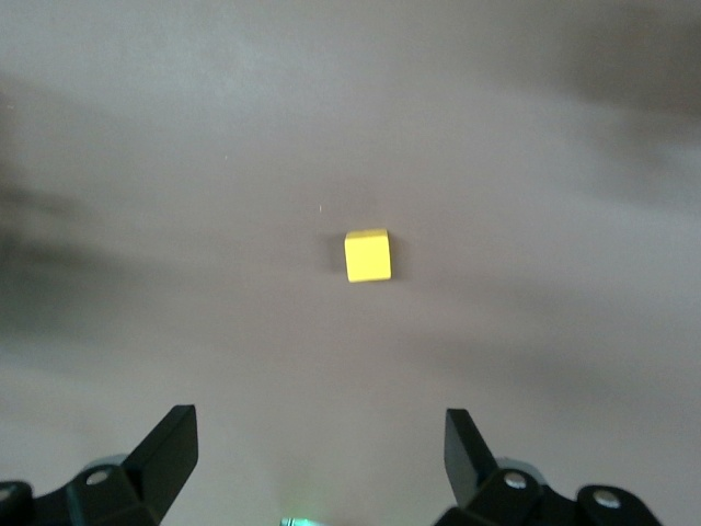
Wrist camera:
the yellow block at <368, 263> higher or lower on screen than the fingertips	higher
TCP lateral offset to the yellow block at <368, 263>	right by 3cm
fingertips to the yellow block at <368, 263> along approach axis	32cm
